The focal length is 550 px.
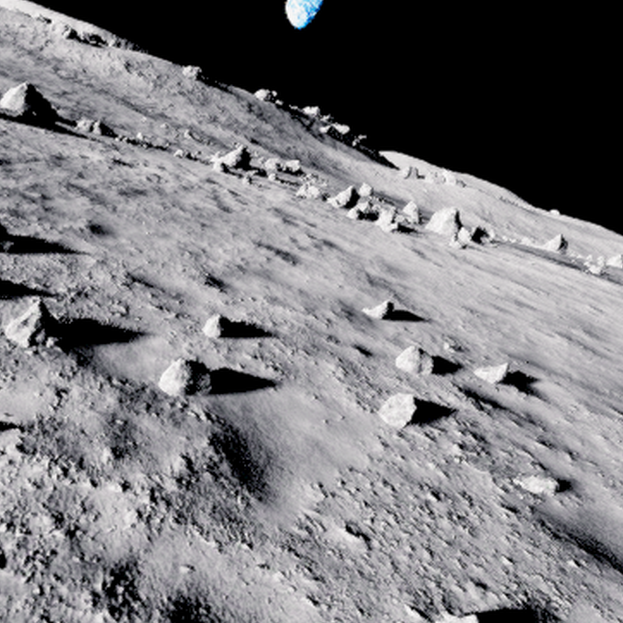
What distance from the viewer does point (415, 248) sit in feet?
50.2

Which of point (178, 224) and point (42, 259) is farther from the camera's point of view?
point (178, 224)

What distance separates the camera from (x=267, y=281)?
26.9ft

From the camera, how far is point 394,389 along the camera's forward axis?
5.55 m

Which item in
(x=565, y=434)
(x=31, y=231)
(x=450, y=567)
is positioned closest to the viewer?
(x=450, y=567)

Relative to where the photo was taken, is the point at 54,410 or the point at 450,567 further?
the point at 54,410

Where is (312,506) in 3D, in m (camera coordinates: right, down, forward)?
(0.02, 1.18, 3.50)

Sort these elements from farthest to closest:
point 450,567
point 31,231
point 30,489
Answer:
point 31,231, point 450,567, point 30,489

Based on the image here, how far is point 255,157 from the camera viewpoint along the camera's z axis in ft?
157

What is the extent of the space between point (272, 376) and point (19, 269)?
120 inches

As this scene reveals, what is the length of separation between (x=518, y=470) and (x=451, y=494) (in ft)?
3.07

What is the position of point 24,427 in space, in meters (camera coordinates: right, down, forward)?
(-1.71, 0.68, 3.52)

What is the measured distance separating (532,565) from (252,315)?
4.00 metres

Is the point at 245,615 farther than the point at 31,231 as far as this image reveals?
No

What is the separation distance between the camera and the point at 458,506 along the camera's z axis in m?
3.90

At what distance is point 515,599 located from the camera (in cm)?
318

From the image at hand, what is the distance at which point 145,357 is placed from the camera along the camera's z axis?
482 centimetres

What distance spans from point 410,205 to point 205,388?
40.6 meters

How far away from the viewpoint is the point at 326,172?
7006 centimetres

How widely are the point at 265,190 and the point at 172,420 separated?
737 inches

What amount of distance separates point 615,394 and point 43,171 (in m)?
11.7

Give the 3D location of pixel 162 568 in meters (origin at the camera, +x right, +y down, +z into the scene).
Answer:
(-0.69, 1.20, 2.78)

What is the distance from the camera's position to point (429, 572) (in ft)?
10.6
